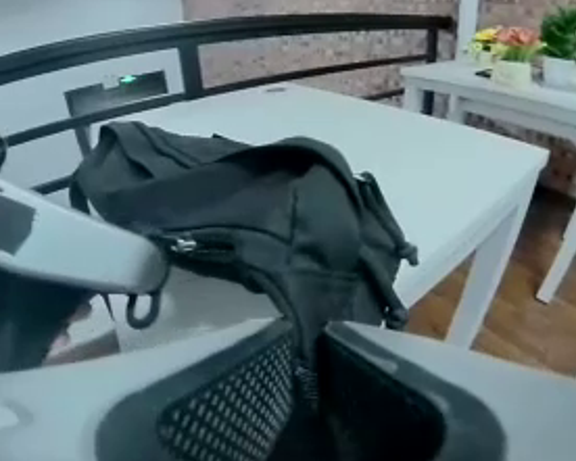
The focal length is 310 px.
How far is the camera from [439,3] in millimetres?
1478

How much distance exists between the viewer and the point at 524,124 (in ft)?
2.769

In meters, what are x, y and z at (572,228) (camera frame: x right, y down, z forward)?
(0.958, 0.038, 0.844)

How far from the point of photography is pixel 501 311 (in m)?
1.042

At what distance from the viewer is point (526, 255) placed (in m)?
1.221

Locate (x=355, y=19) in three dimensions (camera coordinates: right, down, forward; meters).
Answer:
(0.286, -0.895, 1.132)

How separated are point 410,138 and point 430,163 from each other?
9.9 centimetres

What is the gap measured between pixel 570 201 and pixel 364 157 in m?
1.781

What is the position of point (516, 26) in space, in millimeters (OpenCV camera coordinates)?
(1217, -1036, 1189)

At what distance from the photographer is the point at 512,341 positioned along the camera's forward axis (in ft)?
3.111

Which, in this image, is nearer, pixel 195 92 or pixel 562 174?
pixel 195 92

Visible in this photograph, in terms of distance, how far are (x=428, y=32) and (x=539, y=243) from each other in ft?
4.211

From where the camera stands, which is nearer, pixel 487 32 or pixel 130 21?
pixel 487 32

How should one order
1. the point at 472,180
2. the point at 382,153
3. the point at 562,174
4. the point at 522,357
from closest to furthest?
1. the point at 472,180
2. the point at 382,153
3. the point at 522,357
4. the point at 562,174

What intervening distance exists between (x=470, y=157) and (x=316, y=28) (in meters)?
0.968

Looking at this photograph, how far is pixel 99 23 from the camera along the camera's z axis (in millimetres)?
4059

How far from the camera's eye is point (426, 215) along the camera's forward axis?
1.002 ft

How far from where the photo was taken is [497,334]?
980mm

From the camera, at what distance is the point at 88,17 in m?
3.911

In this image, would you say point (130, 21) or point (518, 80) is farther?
point (130, 21)

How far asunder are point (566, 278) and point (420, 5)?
5.848ft

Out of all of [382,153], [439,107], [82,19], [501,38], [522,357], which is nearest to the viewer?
[382,153]

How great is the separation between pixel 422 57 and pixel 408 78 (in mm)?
657
